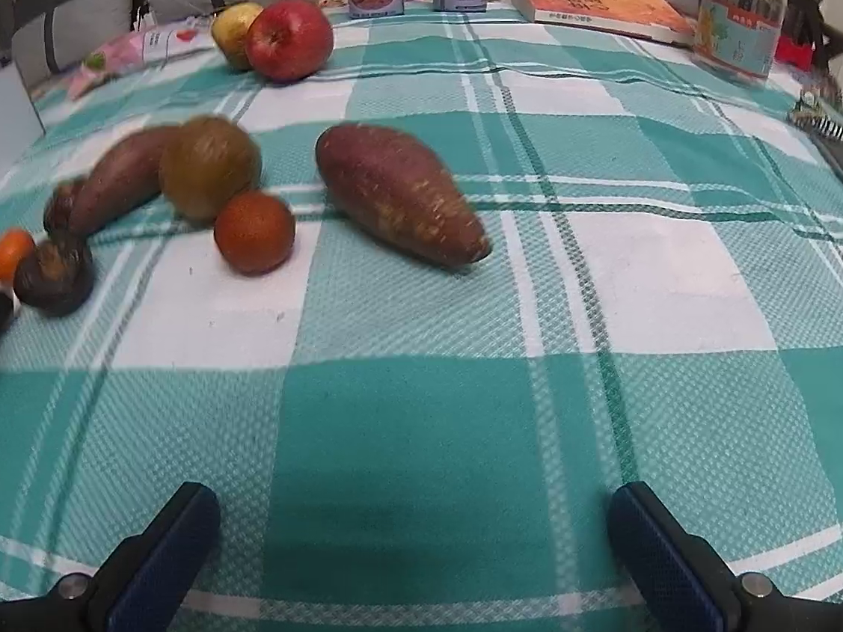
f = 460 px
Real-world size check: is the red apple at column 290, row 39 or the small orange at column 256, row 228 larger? The red apple.
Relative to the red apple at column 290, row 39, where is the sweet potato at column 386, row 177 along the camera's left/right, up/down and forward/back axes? 7.8cm to the right, 16.3cm down, 11.2cm back.
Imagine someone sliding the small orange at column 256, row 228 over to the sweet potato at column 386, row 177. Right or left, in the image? Right.
